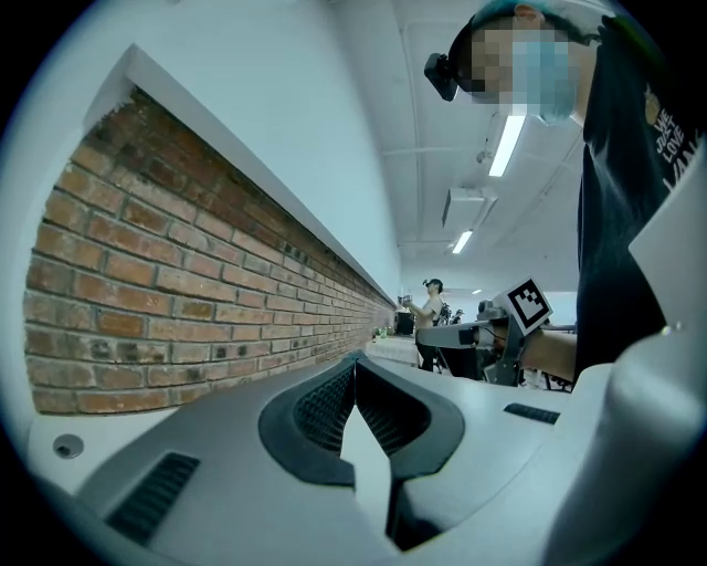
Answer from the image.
The camera sees the surface at (344,306) at a depth of 1.3 meters.
The picture puts the surface at (382,312) at a depth of 3.0 meters.
Of the surface at (438,161) and the surface at (414,229), nearest the camera position is the surface at (438,161).
